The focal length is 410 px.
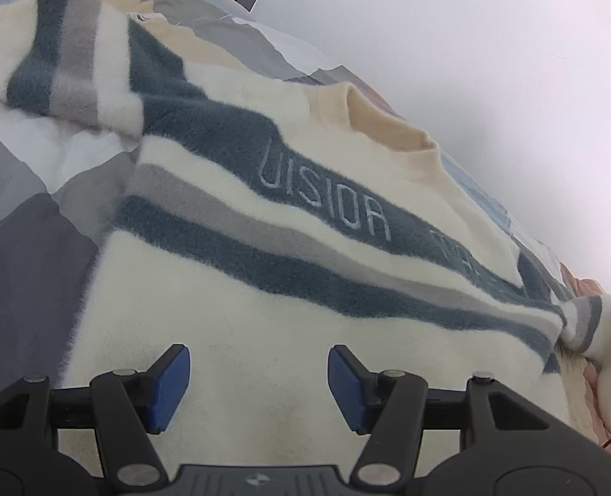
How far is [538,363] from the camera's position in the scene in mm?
304

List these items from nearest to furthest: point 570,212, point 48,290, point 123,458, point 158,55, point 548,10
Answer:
point 123,458 → point 48,290 → point 158,55 → point 548,10 → point 570,212

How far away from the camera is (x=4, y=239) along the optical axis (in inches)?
6.32

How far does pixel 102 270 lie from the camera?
0.17 metres

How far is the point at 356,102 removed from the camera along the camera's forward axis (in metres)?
0.50

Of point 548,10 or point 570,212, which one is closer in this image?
point 548,10

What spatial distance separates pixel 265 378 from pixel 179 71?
1.048ft

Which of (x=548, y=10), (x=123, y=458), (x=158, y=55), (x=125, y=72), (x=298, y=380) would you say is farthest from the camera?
(x=548, y=10)

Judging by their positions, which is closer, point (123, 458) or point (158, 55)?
point (123, 458)

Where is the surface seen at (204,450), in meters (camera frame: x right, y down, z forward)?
(-0.038, 0.079, 0.144)

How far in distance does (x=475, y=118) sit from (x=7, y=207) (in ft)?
4.08

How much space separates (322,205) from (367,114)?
0.779ft

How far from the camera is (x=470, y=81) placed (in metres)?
1.10

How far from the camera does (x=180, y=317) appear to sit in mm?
182

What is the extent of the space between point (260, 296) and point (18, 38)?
292 mm

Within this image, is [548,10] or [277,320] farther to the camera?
[548,10]

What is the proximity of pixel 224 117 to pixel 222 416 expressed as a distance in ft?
0.72

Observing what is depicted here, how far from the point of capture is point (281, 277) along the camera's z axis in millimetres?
235

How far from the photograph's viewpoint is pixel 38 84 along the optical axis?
223 mm

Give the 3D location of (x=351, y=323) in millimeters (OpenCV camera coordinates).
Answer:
(27, 43, 238)

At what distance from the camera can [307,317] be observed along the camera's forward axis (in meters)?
0.22

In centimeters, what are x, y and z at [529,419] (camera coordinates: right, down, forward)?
(5.3, 3.8, 8.0)

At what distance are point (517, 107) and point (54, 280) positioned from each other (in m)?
1.27
